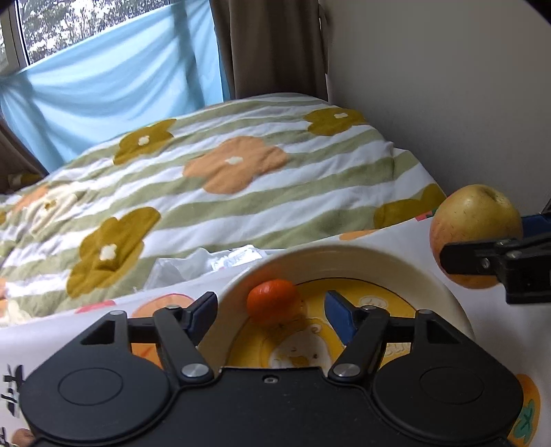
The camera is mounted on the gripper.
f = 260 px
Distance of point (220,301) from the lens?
7.0 inches.
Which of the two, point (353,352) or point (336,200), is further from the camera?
Point (336,200).
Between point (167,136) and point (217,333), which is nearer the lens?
Point (217,333).
